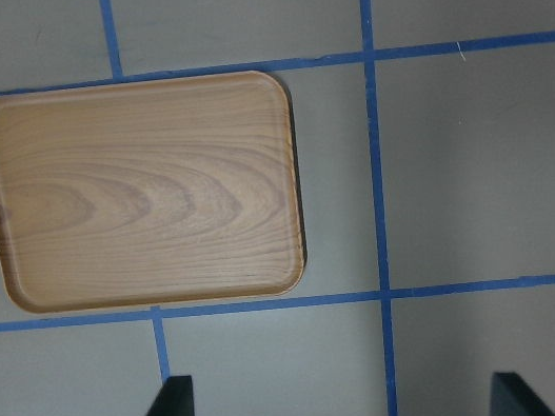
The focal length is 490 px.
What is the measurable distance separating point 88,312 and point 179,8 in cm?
32.2

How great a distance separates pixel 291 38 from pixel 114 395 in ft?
1.383

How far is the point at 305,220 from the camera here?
496mm

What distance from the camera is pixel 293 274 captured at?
0.504 metres

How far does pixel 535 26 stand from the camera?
0.450 metres

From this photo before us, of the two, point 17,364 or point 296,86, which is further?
point 17,364

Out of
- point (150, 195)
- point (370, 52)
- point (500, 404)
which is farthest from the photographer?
point (150, 195)

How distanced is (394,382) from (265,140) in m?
0.293

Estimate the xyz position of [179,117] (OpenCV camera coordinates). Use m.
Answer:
(-0.095, -0.089, 0.483)

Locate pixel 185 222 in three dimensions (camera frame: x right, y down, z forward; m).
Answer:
(-0.093, 0.015, 0.502)

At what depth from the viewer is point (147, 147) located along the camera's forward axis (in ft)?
1.609

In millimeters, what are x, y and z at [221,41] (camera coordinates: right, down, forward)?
(-53, -159, 470)

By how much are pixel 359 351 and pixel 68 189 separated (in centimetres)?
34.4

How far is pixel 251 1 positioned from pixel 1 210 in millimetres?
325

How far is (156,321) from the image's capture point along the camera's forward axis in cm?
52.5

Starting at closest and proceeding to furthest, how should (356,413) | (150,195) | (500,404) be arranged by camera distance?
(500,404) < (150,195) < (356,413)

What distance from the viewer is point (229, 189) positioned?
0.493 metres

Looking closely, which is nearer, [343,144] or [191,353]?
[343,144]

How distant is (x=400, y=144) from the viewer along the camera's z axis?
47.7 cm

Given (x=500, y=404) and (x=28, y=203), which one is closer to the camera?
(x=500, y=404)

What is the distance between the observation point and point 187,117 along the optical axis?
48.2 cm

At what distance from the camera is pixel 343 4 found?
0.457 metres

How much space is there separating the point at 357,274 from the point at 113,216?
25.7 centimetres
